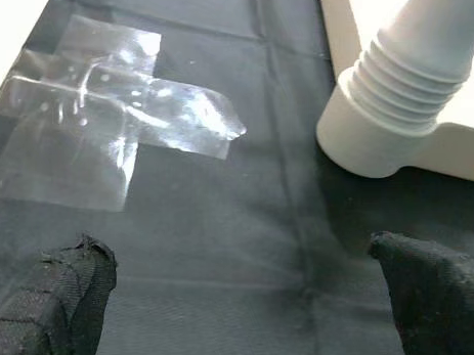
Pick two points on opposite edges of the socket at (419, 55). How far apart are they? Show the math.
Physical span ~ 4.6 cm
Opposite edges: (379, 29), (463, 84)
Span in the image = sqrt((463 - 379)**2 + (84 - 29)**2) = 100 px
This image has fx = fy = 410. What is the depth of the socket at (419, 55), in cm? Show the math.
Depth = focal length * physical span / span in the image = 410 * 4.6 / 100 = 18.9 cm
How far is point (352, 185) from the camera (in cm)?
22.2
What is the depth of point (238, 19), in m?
0.296
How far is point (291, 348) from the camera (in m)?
0.157
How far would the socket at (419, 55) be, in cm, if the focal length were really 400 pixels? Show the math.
Depth = focal length * physical span / span in the image = 400 * 4.6 / 100 = 18.4 cm
